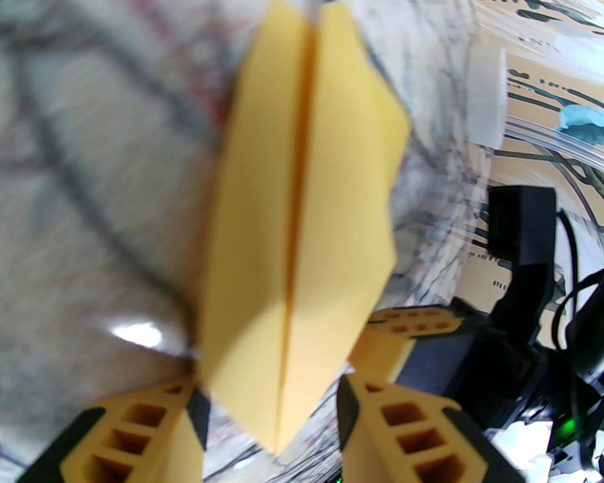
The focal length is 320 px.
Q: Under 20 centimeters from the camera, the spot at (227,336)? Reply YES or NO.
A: YES
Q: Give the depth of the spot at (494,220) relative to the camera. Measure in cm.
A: 14.5 centimeters
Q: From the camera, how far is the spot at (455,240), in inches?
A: 14.2 inches
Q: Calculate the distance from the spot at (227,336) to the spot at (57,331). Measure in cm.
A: 4.8 centimeters
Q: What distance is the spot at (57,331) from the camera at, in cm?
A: 5.3 centimeters
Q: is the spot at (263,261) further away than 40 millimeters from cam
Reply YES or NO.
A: YES
